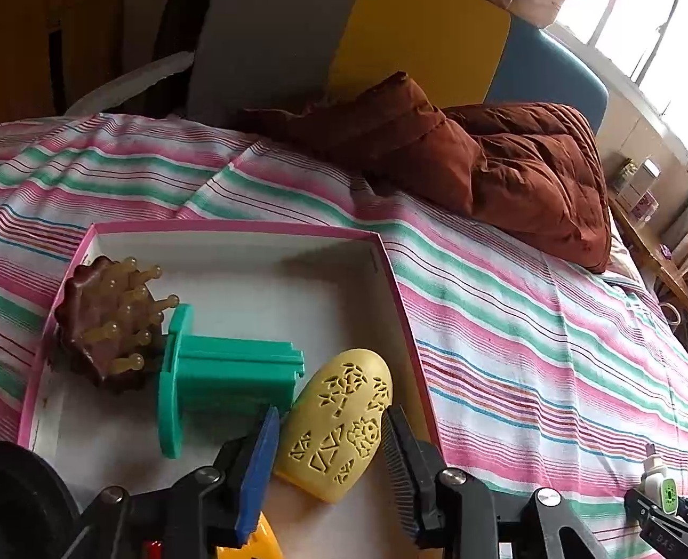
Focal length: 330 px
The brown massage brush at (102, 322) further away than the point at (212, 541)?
yes

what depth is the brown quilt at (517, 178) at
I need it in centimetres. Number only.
31.4

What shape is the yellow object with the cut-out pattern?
It is a rounded, elongated oval.

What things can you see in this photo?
There is a pink-rimmed tray holding a brown knobbed brush, a green plastic piece and a yellow patterned object, plus a striped bedspread, a brown quilt, a headboard and a gripper.

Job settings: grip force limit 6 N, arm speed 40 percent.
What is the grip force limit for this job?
The grip force limit is 6 N.

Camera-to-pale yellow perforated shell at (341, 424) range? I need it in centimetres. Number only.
12.4

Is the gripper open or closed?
The gripper is open, with a gap between its two jaws.

